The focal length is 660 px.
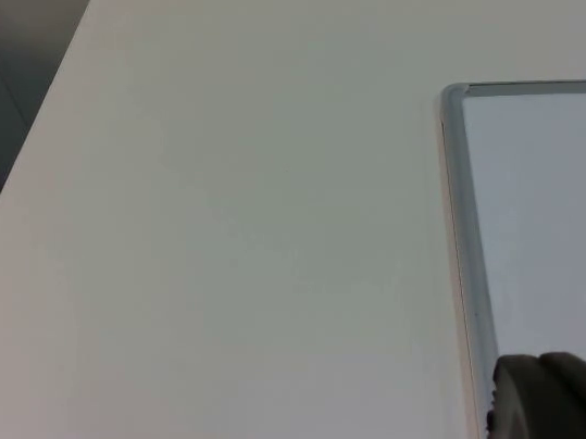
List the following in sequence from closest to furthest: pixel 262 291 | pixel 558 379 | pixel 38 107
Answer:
pixel 558 379 → pixel 262 291 → pixel 38 107

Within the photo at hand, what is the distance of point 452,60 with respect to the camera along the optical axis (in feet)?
2.06

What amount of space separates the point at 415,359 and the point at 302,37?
37.4cm

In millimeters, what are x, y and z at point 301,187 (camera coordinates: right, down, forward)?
(7, -26, 532)

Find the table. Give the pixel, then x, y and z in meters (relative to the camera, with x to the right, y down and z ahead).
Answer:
(231, 217), at (-0.048, -0.001, 0.515)

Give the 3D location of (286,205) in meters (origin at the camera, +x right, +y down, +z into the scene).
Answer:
(-0.005, -0.011, 0.520)

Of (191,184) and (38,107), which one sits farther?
(38,107)

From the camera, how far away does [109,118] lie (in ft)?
2.00

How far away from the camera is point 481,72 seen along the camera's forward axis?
2.008ft

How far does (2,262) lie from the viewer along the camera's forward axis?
1.641ft

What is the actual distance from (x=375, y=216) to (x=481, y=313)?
4.25 inches

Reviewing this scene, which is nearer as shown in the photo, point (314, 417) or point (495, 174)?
point (314, 417)

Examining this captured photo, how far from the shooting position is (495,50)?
63.2cm

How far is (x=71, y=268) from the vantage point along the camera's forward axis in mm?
492

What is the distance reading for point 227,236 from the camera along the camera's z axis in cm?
50.3

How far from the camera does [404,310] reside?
0.45 m

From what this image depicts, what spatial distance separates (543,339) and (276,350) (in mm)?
168

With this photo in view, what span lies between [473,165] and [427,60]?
0.15m
